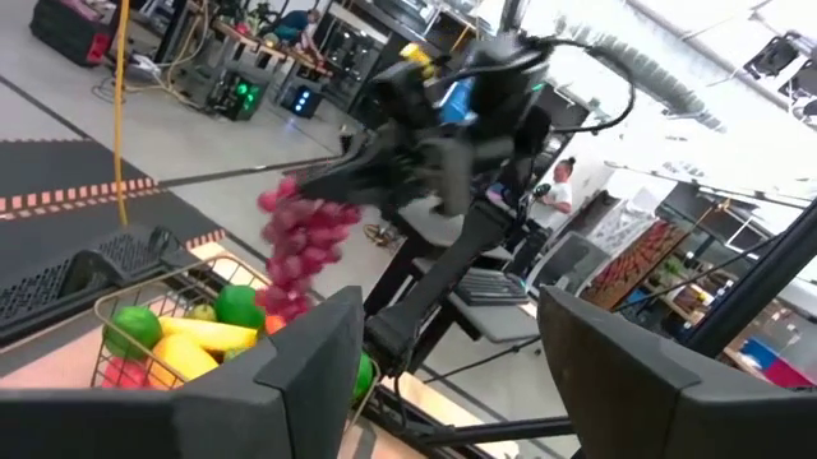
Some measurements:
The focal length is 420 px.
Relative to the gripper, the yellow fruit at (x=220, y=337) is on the left.
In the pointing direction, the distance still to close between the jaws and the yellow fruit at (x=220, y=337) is 30.8cm.
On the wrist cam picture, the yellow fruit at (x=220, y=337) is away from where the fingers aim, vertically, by 21.9cm down.
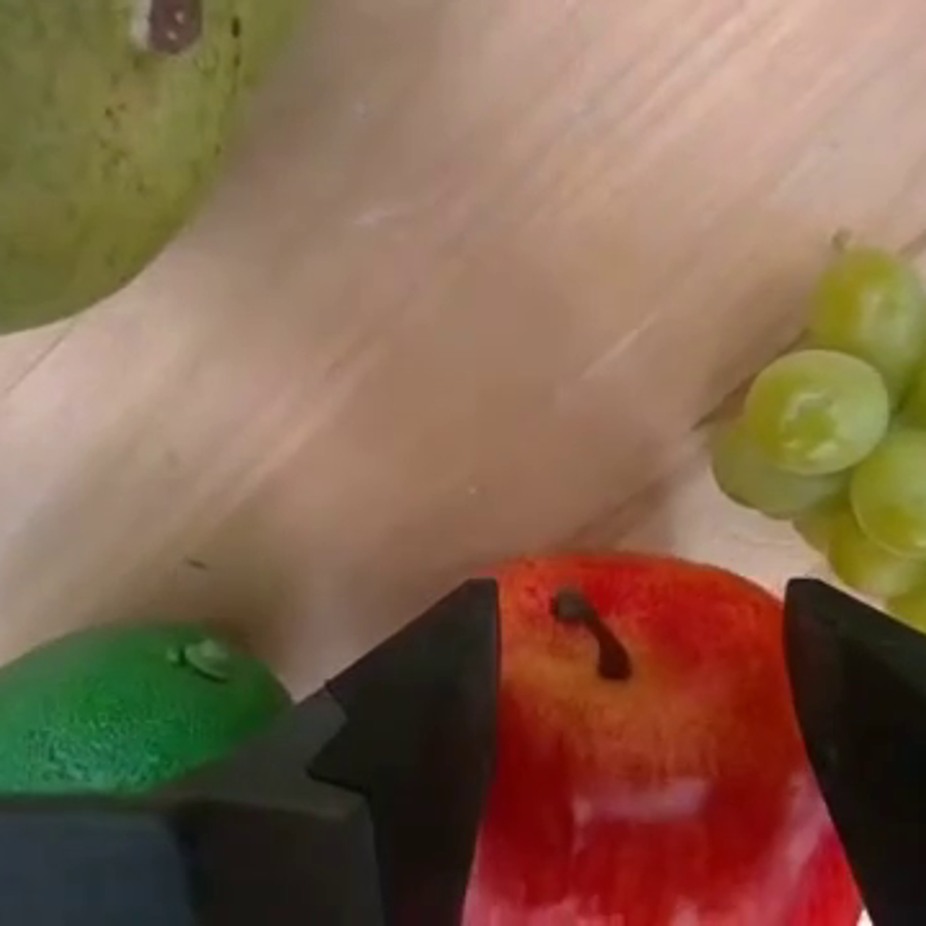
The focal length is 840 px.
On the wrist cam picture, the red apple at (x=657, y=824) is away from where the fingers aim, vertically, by 1.3cm down.
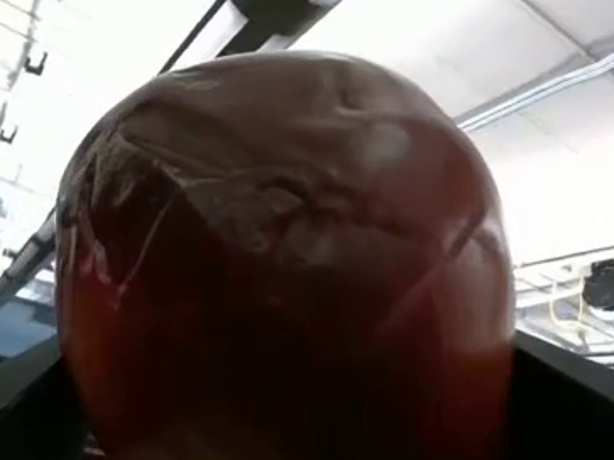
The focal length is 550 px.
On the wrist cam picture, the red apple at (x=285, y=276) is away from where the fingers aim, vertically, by 2.8cm up.
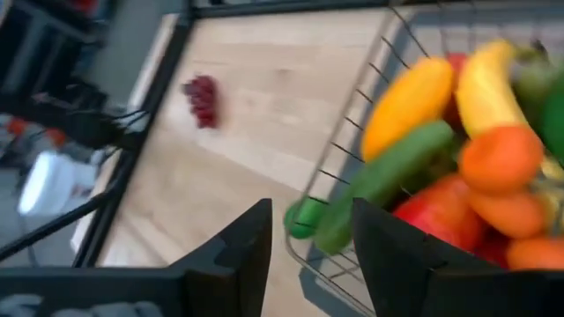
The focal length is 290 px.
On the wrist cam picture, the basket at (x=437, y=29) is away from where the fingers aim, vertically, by 8.6cm up.
